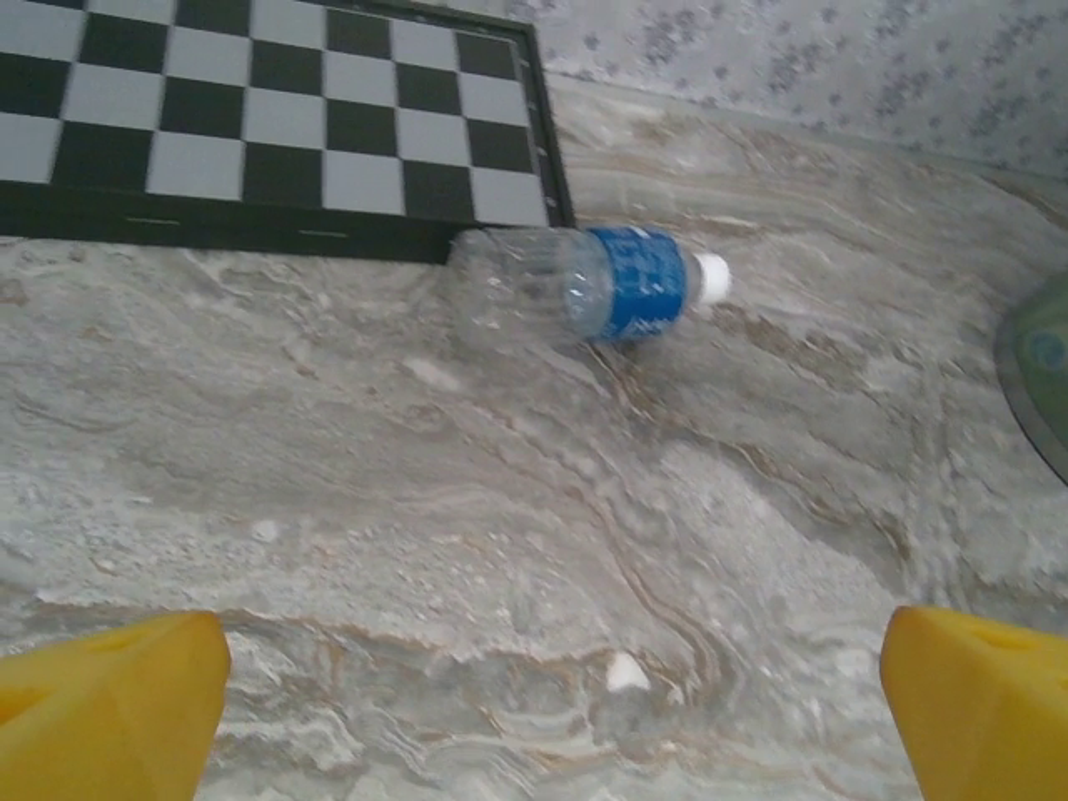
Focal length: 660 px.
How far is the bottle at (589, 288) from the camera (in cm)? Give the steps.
Actual size ≈ 6.0 cm
Endpoints: (588, 229), (590, 341)
Apparent size = √((590 - 588)² + (341 - 229)²) = 112 px
Distance = focal length × actual size / apparent size = 660 × 6.0 / 112 = 35.4 cm
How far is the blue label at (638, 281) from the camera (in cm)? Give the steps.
Actual size ≈ 5.8 cm
Endpoints: (635, 229), (643, 335)
Apparent size = √((643 - 635)² + (335 - 229)²) = 106 px
Distance = focal length × actual size / apparent size = 660 × 5.8 / 106 = 36.1 cm
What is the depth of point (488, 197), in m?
0.365
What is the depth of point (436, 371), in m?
0.352
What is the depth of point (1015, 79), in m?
0.576
